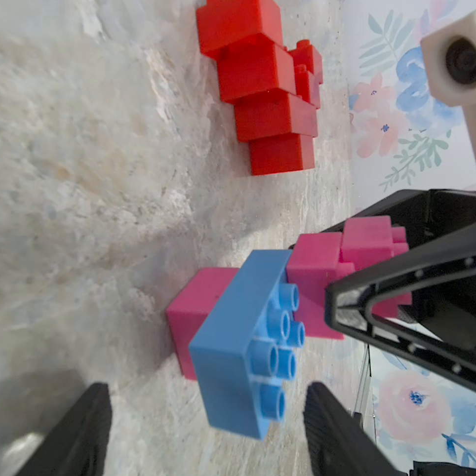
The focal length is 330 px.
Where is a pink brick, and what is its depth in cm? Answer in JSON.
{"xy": [316, 266], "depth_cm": 12.6}
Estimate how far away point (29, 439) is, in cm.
8.1
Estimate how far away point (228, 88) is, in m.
0.172
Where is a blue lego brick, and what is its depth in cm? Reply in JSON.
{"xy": [244, 344], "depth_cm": 9.6}
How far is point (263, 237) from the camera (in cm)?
21.6
